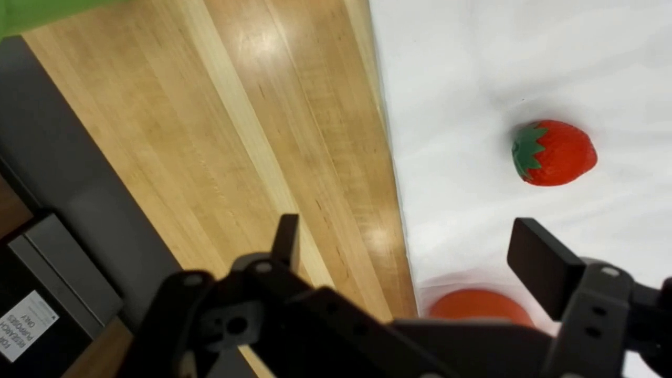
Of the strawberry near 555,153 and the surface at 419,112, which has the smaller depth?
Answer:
The strawberry near 555,153
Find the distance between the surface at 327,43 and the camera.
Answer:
28.8 cm
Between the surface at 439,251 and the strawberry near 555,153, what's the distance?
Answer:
14.6 cm
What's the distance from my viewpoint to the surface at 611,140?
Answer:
26.7 cm
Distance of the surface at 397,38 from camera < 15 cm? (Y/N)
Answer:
N
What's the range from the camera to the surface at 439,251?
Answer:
36.0 cm
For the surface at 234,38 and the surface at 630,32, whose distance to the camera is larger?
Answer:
The surface at 234,38
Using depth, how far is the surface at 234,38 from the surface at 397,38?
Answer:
13.0 cm
